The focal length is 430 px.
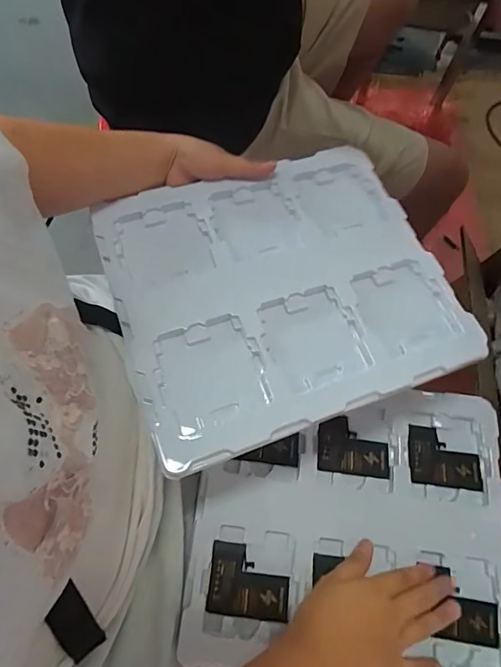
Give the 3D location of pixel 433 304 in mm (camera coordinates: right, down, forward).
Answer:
(181, -29, 431)

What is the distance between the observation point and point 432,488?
473mm

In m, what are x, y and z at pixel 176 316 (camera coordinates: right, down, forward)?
(-0.067, -0.016, 0.390)

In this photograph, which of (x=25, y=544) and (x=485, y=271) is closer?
(x=25, y=544)

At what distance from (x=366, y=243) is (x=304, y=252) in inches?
2.74

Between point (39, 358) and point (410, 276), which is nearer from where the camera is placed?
point (39, 358)

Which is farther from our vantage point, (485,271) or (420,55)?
(420,55)

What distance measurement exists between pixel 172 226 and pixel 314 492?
313 millimetres

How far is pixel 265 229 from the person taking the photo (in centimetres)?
44.4

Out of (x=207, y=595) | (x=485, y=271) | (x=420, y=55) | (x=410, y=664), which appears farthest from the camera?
(x=420, y=55)

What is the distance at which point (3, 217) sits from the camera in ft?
0.703

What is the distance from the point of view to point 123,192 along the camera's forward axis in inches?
16.84

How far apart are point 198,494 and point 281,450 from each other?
97 millimetres

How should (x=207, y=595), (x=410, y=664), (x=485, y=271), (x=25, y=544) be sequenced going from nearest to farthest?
1. (x=25, y=544)
2. (x=410, y=664)
3. (x=207, y=595)
4. (x=485, y=271)

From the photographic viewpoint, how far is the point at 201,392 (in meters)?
0.372

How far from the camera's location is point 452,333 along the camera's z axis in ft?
1.371

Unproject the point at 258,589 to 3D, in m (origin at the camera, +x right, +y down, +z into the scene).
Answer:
(0.007, 0.246, 0.434)

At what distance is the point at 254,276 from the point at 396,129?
0.393 metres

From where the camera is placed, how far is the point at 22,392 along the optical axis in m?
0.225

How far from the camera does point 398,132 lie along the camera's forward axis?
62.4cm

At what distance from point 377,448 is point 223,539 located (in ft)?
0.617

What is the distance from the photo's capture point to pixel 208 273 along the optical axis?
410 millimetres
